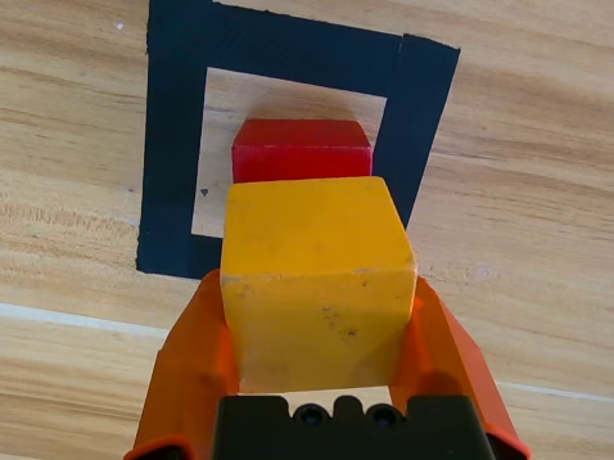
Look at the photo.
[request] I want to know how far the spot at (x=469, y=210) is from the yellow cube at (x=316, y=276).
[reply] 104 mm
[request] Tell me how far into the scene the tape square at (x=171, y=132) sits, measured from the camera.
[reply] 181 mm
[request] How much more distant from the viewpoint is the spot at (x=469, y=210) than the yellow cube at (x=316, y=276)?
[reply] 84 mm
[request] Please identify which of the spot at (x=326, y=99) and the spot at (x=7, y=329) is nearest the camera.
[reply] The spot at (x=326, y=99)
